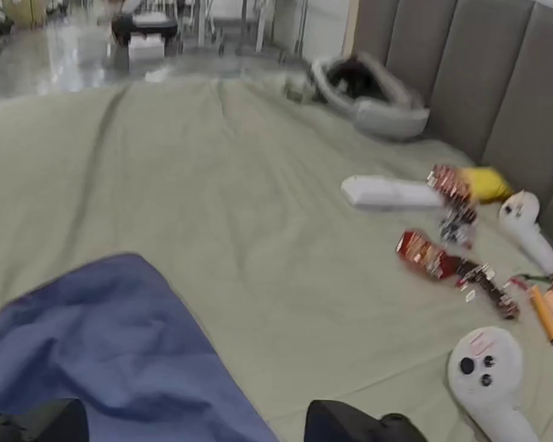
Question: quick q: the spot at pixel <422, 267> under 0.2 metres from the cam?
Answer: nope

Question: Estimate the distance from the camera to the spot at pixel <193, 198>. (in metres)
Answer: 0.372 metres

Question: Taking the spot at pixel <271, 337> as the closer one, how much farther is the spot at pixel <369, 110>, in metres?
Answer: 0.323 metres

